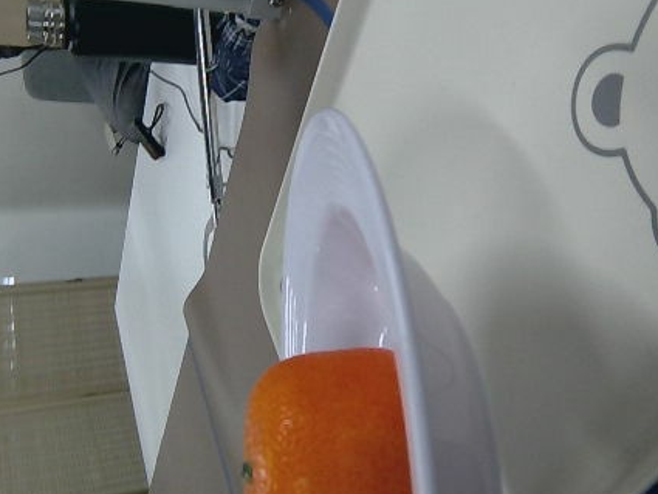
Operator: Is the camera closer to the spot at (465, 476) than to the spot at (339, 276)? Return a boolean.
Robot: true
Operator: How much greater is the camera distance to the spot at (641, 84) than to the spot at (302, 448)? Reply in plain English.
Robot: By about 0.040 metres.
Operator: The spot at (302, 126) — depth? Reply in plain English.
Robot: The spot at (302, 126) sits about 0.424 metres away.
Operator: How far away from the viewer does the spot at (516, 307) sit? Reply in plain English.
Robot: I'd say 0.274 metres.
